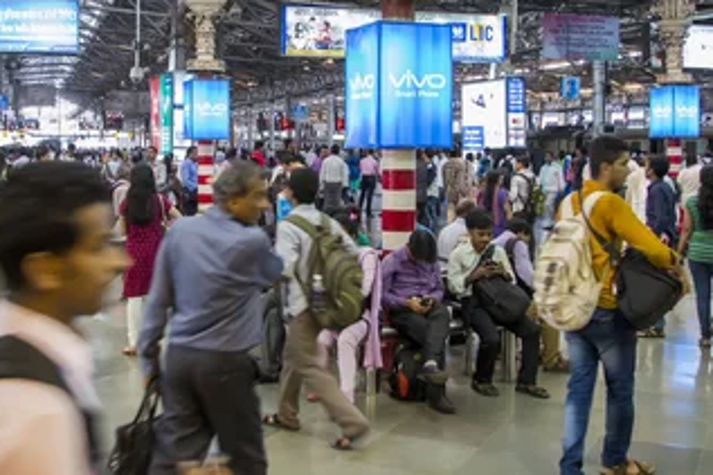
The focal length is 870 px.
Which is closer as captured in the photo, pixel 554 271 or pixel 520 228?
pixel 554 271

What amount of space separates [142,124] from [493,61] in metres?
44.2

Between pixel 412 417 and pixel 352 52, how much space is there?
272 cm

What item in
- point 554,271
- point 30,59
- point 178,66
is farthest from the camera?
point 30,59

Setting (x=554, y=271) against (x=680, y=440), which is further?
(x=680, y=440)

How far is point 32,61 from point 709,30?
2686 centimetres

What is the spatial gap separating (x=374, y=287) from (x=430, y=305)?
1.54 feet

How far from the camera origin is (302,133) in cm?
4161

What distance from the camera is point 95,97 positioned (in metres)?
55.1

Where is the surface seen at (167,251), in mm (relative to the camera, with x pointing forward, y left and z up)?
(3495, 768, -56)

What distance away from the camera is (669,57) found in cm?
1800

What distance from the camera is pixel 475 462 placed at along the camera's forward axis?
5143 mm

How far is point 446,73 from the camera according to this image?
6620mm

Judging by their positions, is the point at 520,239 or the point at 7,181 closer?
the point at 7,181

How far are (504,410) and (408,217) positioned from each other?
1.54 m

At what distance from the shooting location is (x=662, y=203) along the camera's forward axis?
932 centimetres

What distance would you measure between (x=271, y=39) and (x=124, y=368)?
22.4 metres

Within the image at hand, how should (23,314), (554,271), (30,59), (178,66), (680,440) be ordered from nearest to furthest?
(23,314) < (554,271) < (680,440) < (178,66) < (30,59)

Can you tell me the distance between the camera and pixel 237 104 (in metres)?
51.7

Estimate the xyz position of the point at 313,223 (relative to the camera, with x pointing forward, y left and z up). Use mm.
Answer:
(4699, 234, 75)

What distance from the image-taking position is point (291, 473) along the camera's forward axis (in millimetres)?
4824

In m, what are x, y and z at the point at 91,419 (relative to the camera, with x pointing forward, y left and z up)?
(1.29, 0.40, -0.27)

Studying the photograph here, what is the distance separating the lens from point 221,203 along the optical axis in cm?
356
